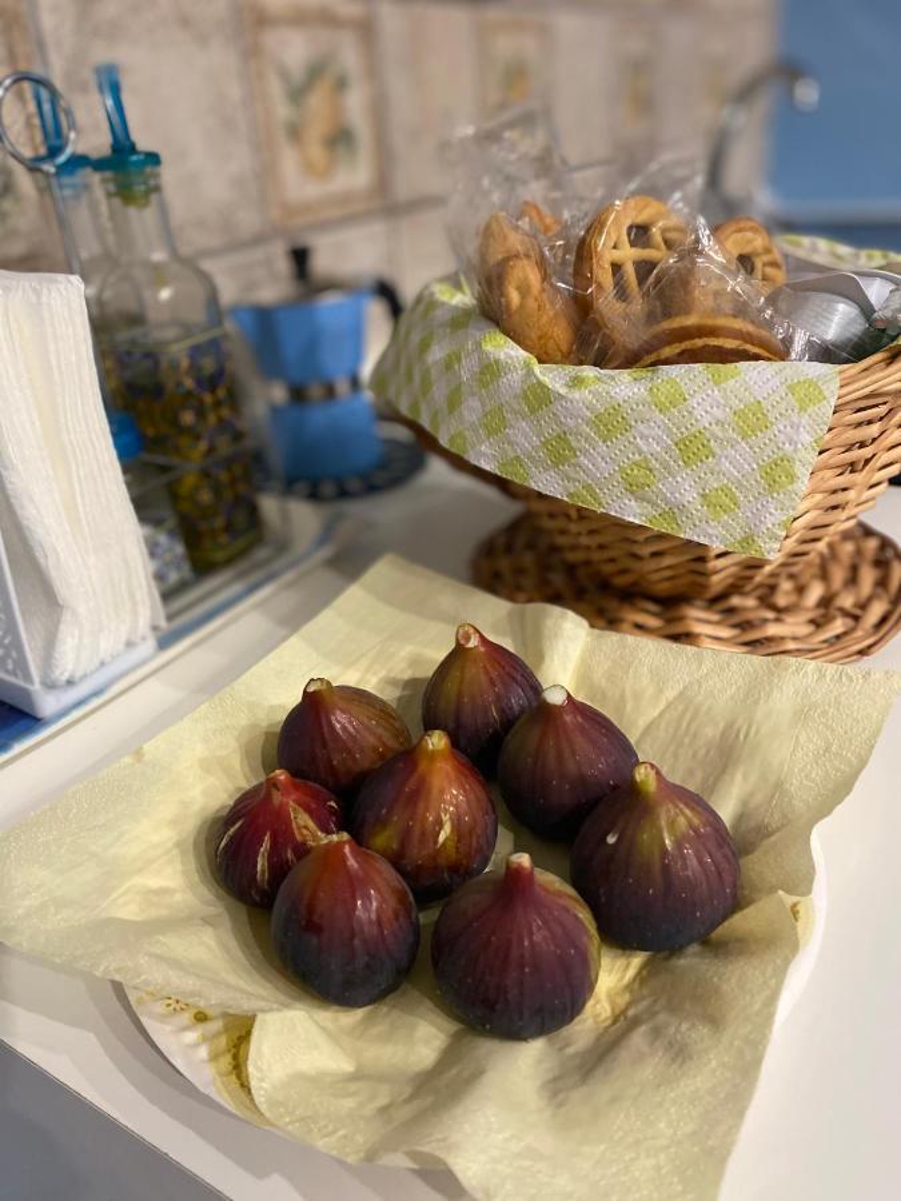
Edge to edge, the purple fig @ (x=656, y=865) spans 0.061 metres.
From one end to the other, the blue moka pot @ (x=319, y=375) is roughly 0.154 metres.
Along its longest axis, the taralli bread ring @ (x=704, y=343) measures 0.077 metres.
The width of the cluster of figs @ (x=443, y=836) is 0.200 metres.
